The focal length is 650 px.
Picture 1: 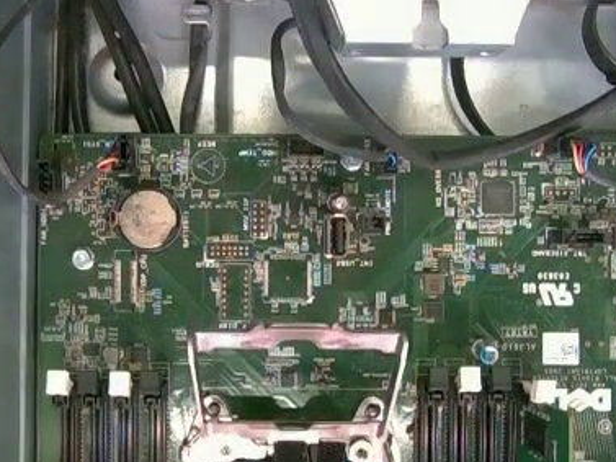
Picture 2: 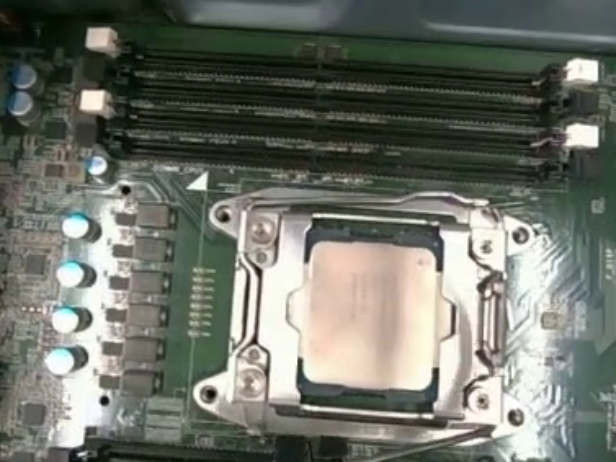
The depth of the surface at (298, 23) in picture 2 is 21.3 centimeters.
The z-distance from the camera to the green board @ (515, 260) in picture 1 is 23.3 centimeters.
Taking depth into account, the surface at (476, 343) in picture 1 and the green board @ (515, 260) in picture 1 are 3.2 centimeters apart.
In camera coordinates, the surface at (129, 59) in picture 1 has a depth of 23.3 centimeters.
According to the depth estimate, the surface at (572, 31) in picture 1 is 24.8 centimeters from the camera.
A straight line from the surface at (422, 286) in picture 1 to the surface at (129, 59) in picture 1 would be 13.4 centimeters long.
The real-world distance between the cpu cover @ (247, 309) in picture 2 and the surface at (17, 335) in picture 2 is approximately 7.3 centimeters.
